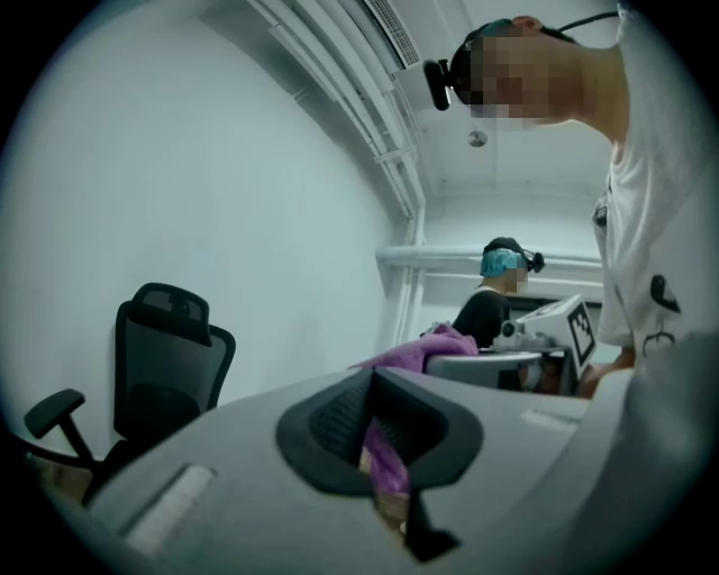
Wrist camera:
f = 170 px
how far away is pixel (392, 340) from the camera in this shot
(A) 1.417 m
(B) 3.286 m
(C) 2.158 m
C
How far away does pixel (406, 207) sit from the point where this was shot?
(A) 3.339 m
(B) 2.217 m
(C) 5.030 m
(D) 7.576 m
B
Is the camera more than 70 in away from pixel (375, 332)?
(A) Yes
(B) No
A
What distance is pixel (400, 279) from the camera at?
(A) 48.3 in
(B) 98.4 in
B
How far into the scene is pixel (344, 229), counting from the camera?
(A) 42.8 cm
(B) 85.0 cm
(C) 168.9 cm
C
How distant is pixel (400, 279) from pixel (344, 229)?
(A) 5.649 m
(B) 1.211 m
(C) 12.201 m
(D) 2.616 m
B
